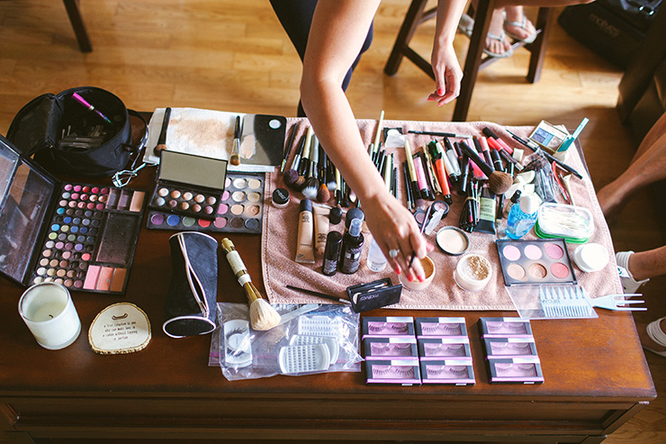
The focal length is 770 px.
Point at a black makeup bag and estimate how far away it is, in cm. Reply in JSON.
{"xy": [76, 131], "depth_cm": 159.5}
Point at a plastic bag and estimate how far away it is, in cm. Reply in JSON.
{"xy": [285, 342], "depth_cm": 143.0}
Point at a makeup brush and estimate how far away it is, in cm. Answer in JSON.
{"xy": [254, 296], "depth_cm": 144.5}
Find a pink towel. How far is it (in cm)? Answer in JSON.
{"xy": [445, 264], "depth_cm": 153.1}
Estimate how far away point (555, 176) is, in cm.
168.3
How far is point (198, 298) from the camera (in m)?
1.379
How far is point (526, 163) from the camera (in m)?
1.700
